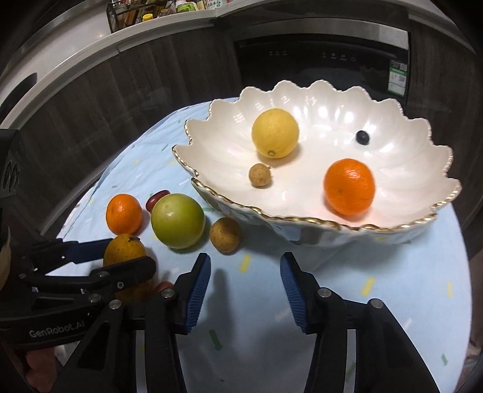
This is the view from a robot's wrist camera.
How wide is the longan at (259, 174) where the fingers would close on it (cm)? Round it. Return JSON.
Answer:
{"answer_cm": 2}
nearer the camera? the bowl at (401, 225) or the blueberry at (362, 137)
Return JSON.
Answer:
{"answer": "bowl"}
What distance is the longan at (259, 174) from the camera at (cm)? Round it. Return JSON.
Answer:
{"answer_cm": 17}
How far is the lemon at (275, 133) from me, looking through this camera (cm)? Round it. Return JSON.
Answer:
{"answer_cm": 17}
